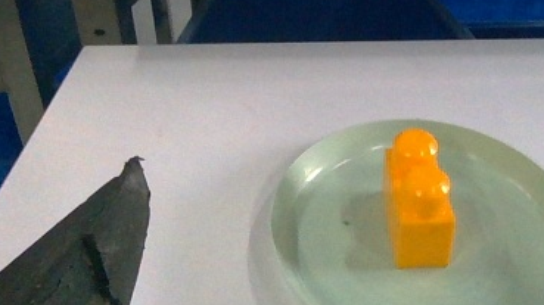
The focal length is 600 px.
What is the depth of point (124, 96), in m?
0.484
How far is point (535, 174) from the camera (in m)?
0.380
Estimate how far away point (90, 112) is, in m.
0.465
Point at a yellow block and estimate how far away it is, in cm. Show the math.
Pixel: (419, 196)
Edges: (414, 128), (424, 268)
Size in pixels = √((424 - 414)² + (268 - 128)²) = 140 px
Real size ≈ 7.7 cm
Distance = focal length · real size / size in pixels = 600 · 7.7 / 140 = 33.0 cm
